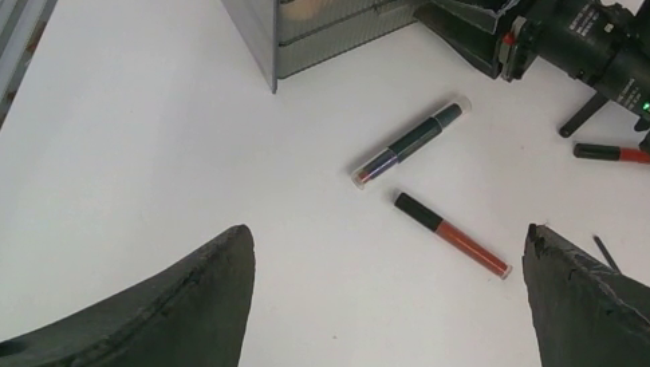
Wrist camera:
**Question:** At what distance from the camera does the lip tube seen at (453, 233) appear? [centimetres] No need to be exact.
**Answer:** 44 centimetres.

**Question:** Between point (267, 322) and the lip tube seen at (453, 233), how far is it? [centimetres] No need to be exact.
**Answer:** 15 centimetres.

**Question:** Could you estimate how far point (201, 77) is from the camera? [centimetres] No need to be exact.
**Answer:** 48 centimetres.

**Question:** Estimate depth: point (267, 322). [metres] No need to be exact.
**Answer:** 0.42 metres.

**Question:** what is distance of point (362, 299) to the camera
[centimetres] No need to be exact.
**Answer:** 43 centimetres.

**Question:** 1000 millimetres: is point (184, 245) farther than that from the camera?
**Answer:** No.

